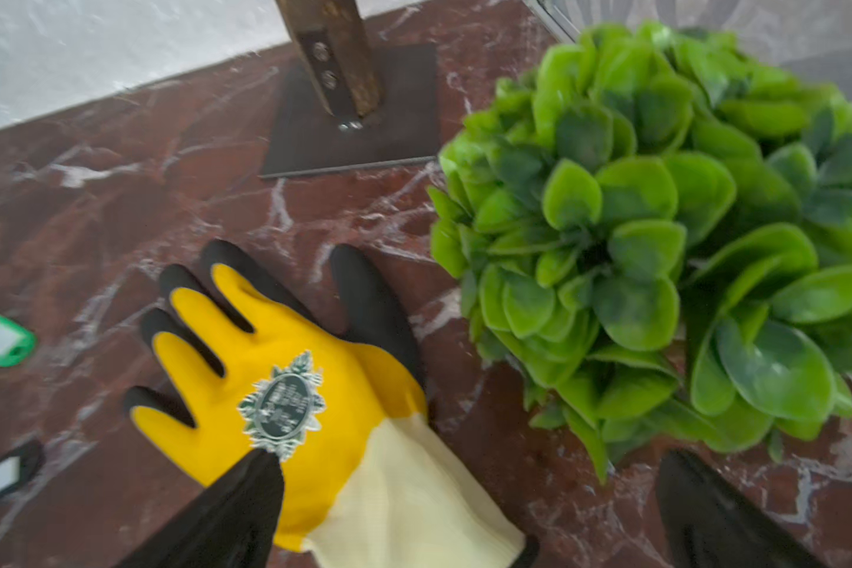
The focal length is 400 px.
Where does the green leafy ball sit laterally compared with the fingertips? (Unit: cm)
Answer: Looks like 5.0 cm right.
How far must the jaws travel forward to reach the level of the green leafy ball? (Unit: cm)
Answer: 2.1 cm.
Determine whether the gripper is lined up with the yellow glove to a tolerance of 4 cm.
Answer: No.
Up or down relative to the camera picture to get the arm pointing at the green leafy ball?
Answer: Up, in the camera frame.
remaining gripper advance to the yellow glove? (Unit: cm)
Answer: 7.2 cm along the approach axis.
